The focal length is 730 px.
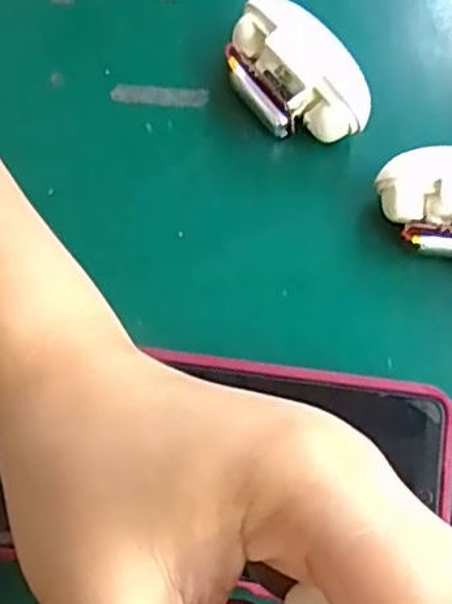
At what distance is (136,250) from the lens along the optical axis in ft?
0.966

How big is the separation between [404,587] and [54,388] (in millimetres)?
88

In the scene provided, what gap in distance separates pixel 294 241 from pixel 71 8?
0.455 feet

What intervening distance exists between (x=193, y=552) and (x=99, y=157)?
202mm

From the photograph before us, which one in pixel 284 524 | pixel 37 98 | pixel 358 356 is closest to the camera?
pixel 284 524

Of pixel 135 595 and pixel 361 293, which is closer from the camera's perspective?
pixel 135 595

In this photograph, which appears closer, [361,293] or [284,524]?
[284,524]

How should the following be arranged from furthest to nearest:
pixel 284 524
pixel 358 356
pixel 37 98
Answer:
pixel 37 98, pixel 358 356, pixel 284 524

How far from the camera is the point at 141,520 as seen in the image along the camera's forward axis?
0.138m

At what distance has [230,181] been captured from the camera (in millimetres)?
306

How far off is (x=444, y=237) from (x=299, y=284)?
57 mm

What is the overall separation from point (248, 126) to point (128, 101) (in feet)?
0.166

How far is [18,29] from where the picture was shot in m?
0.321

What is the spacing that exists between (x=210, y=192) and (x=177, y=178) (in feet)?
0.049

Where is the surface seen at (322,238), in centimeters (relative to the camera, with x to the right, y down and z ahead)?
(3.8, -2.4, 29.8)

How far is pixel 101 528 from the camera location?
0.458ft

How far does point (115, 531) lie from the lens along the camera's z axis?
139mm

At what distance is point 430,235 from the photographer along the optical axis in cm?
27.9

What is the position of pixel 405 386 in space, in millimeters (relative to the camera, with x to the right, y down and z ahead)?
(64, 30, 261)

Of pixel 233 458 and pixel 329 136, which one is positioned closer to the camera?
pixel 233 458

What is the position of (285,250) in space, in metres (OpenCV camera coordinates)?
(0.024, -0.020, 0.296)

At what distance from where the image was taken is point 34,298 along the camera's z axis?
18.8 centimetres

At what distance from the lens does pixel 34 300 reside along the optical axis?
188mm
